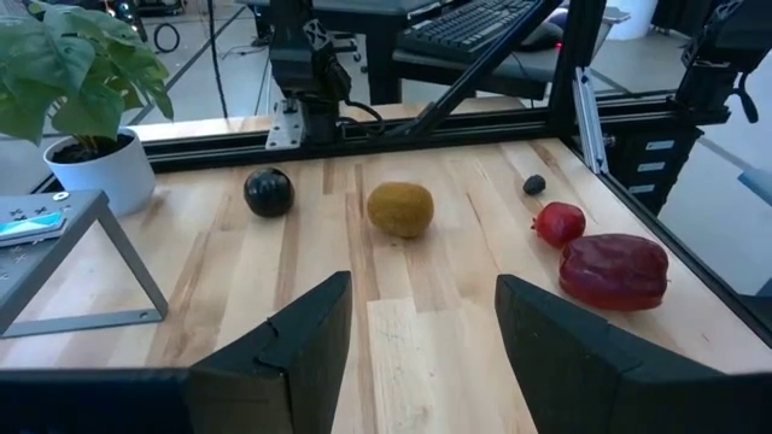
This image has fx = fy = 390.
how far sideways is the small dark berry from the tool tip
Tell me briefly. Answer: 16.8 cm right, more or less.
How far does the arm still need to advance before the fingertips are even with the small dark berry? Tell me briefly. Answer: Looks like 37.2 cm.
